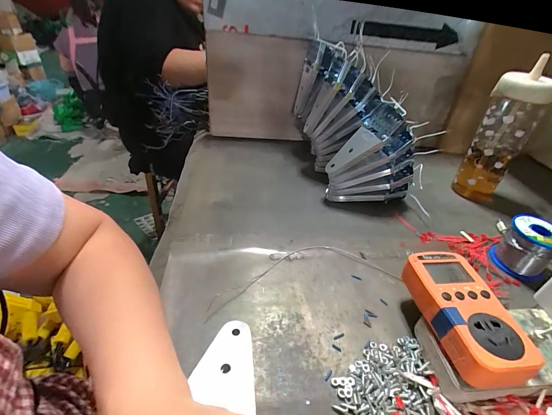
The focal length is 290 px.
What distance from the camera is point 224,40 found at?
1.838 ft

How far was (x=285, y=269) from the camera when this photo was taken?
1.208 ft

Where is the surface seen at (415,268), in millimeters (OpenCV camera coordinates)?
(146, 64, 301)

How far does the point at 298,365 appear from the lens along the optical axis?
10.93 inches

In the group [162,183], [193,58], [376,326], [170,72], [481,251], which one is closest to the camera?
[376,326]

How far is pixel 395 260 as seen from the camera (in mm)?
395

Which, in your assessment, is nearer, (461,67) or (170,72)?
(461,67)

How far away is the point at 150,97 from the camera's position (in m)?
0.690

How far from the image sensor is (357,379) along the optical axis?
265 mm

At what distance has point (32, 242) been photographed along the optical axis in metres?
0.213

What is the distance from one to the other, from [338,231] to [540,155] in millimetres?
586

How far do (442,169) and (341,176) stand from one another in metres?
0.287

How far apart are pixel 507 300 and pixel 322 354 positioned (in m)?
0.244

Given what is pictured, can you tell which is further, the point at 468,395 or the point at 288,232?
the point at 288,232

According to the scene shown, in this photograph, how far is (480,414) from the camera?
0.243 m

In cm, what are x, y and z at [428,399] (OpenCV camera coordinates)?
(13.6, 17.1, 25.7)

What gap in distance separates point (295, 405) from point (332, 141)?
406 mm

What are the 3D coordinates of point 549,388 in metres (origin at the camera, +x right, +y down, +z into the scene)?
(0.240, 0.158, 0.249)

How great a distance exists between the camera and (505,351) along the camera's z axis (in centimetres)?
23.0

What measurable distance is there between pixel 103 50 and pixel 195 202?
76.7cm

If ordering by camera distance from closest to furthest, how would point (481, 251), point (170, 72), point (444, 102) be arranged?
point (481, 251)
point (444, 102)
point (170, 72)

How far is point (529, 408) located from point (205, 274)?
0.331 metres

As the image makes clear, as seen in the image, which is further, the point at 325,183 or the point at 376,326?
the point at 325,183
